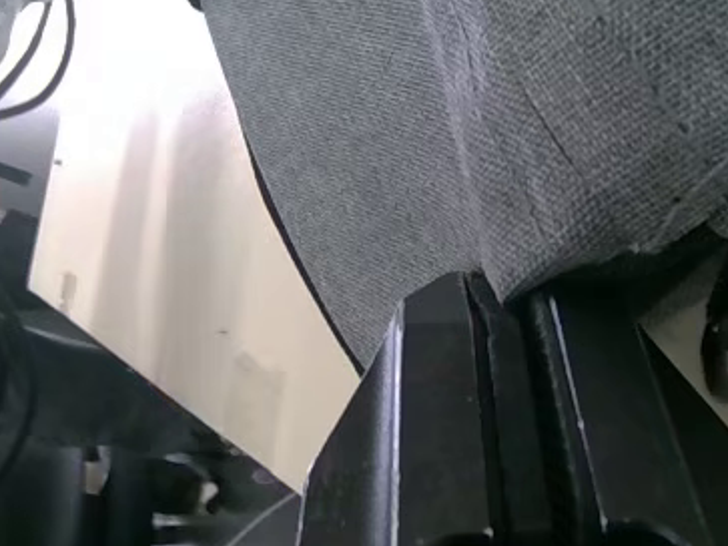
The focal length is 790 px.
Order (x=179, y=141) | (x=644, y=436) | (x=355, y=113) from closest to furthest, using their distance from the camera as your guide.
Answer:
(x=644, y=436)
(x=355, y=113)
(x=179, y=141)

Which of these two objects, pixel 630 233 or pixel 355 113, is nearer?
pixel 630 233

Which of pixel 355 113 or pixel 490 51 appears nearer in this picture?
pixel 490 51

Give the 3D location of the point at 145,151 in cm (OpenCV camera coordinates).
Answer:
(-11.1, -6.2, 40.9)

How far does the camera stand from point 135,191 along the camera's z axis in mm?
415

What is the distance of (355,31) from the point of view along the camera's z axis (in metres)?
0.13

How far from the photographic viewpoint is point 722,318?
9.4 centimetres

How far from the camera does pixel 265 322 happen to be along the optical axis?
0.27 meters

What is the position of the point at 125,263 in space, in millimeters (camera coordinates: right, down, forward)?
(-122, -5, 417)

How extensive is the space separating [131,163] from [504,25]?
1.264 feet

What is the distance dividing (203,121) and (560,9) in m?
0.28

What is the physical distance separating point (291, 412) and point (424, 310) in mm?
174

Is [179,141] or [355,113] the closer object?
[355,113]

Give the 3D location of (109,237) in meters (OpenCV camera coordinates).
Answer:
(-0.142, -0.020, 0.455)

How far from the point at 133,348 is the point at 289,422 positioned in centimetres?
16.4

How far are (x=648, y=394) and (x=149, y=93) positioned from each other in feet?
1.28

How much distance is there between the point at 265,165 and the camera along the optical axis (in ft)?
0.57

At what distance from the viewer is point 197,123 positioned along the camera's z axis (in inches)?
13.27

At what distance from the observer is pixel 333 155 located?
0.14 m

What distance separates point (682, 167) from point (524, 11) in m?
0.02

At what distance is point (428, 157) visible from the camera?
0.11 metres

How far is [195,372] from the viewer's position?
0.31m

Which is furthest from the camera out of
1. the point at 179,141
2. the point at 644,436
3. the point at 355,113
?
the point at 179,141
